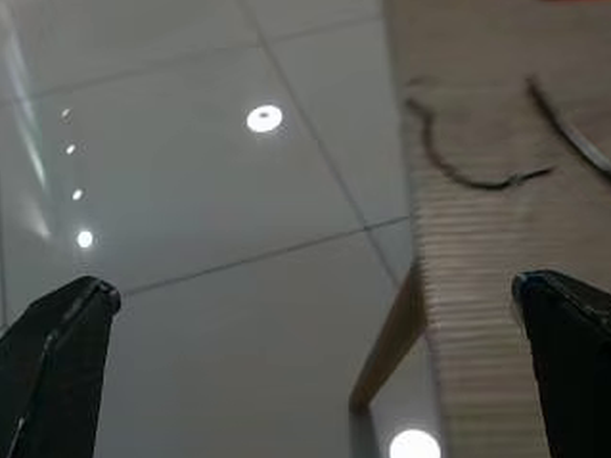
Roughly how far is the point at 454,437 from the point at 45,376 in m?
0.134

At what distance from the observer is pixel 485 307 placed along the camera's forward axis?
219 mm

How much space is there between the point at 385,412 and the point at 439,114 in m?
0.804

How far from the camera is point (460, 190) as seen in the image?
0.252m

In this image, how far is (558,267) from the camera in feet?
0.743

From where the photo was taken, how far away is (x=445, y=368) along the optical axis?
0.207 m

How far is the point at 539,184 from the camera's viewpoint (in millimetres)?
252

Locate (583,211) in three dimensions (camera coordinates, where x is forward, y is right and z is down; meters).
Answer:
(0.243, 0.085, -0.005)

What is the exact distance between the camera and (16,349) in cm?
8.3

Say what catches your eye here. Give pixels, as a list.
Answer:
- white tiled floor [163,223]
- short curled wire [481,184]

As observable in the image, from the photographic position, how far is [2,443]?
0.231 feet

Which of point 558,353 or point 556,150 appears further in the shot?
point 556,150

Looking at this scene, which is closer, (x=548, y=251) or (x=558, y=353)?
(x=558, y=353)

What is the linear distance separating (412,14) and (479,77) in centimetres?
5.3

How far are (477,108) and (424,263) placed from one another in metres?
0.075

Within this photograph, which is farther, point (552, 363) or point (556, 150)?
point (556, 150)

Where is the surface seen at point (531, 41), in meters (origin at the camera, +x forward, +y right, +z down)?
(0.311, 0.090, -0.074)

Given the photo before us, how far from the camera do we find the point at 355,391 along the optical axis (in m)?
1.019
